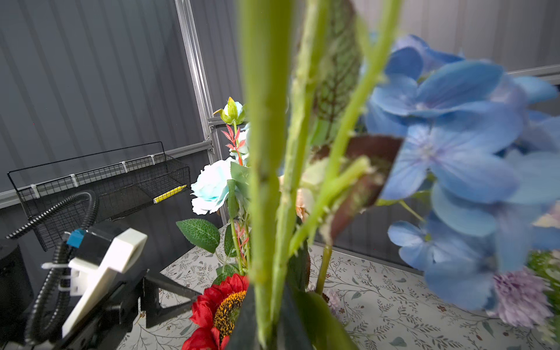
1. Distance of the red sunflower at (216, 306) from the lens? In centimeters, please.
19.6
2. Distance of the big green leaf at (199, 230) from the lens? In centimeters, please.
22.0
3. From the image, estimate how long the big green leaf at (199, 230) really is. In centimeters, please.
5.0
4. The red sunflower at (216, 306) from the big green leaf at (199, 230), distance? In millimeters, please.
74
